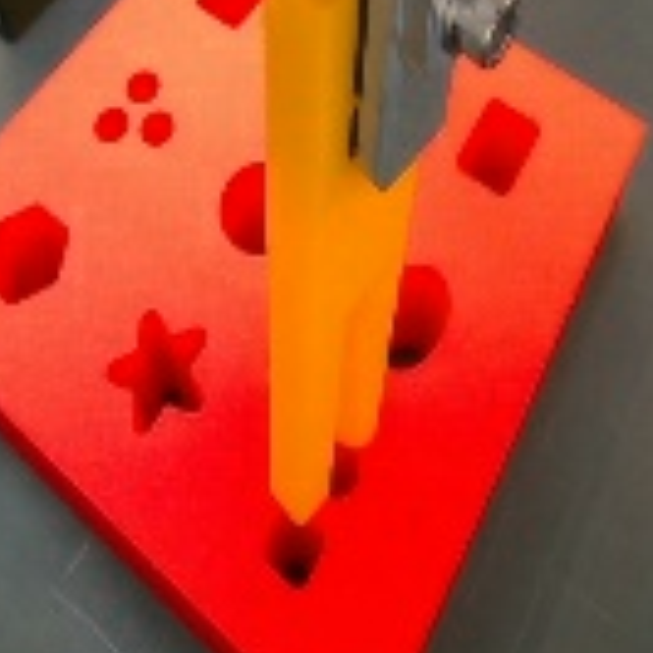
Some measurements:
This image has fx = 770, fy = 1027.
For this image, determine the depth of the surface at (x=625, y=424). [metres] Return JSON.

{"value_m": 0.327}

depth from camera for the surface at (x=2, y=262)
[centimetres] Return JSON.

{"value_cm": 30.9}

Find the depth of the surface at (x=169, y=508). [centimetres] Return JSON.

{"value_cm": 26.0}

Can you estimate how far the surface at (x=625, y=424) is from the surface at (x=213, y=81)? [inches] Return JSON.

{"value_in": 8.1}

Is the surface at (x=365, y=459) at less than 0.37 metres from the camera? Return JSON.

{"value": true}

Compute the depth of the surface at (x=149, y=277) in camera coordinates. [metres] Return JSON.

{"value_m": 0.293}

